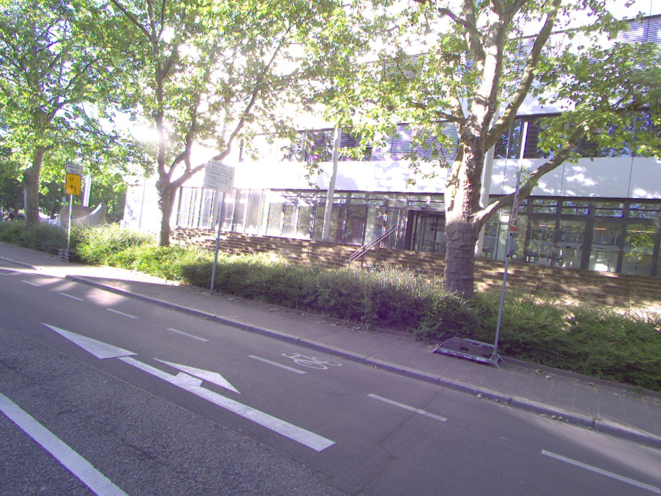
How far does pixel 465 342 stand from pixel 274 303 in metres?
4.99

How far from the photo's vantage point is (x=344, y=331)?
28.2ft

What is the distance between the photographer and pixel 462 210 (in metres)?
8.64

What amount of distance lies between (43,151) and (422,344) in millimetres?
20294

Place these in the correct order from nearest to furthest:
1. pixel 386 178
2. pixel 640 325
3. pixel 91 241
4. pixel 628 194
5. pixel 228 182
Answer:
pixel 640 325 → pixel 228 182 → pixel 91 241 → pixel 628 194 → pixel 386 178

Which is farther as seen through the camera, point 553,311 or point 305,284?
point 305,284

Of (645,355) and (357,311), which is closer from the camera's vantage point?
(645,355)

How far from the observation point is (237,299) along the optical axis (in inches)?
431

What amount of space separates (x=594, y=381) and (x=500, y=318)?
171cm

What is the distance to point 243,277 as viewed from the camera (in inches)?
452

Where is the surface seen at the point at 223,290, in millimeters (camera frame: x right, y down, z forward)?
(-3020, 1159, 11504)

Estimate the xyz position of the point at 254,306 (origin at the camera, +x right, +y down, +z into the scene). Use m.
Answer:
(-1.96, 1.44, 10.47)

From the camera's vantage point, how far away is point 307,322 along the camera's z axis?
914 centimetres

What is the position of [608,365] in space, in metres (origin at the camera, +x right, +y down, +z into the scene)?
(4.56, 1.85, 6.61)

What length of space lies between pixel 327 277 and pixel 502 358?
4.14 m

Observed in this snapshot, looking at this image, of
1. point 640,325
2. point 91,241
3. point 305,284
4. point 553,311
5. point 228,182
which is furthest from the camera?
point 91,241

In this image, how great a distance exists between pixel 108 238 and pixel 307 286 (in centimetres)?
883

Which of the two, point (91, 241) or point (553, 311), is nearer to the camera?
point (553, 311)

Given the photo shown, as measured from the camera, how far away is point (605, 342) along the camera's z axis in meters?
7.17

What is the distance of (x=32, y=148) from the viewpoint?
18.4 m

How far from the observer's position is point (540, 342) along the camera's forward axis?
23.6 ft

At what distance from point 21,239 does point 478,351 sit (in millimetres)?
20066

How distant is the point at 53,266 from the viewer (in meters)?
13.9
